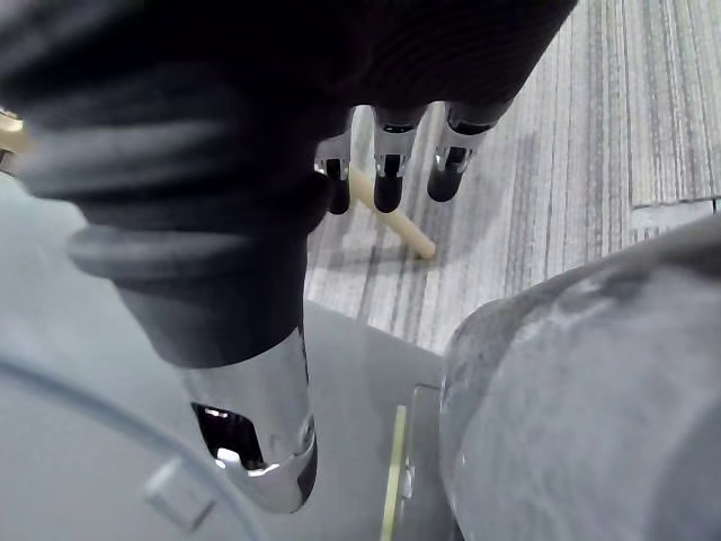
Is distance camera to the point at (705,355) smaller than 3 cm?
nope
